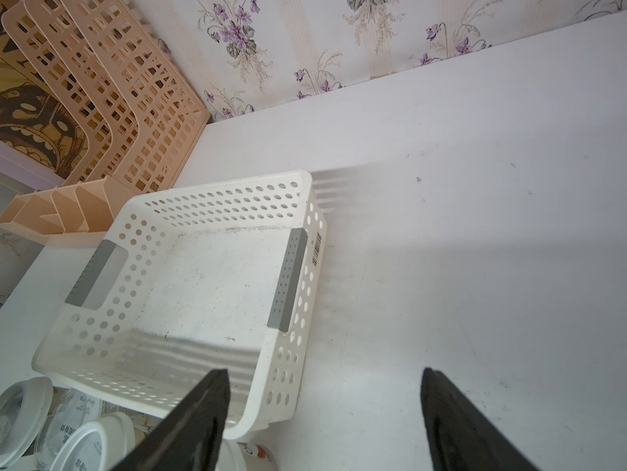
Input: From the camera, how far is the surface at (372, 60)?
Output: 46 cm
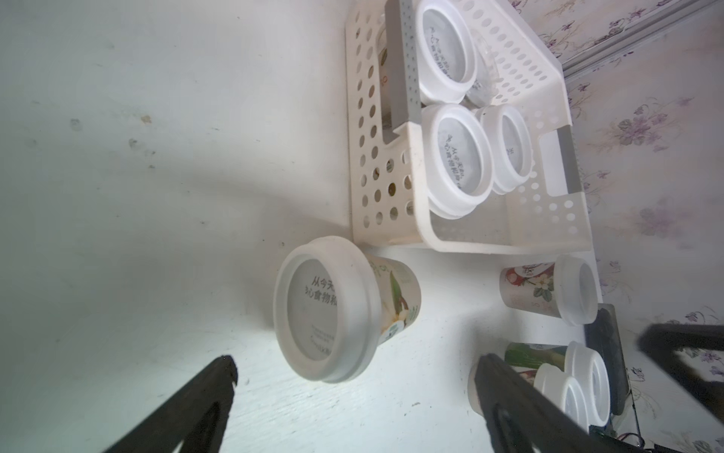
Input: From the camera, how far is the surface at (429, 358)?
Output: 23 cm
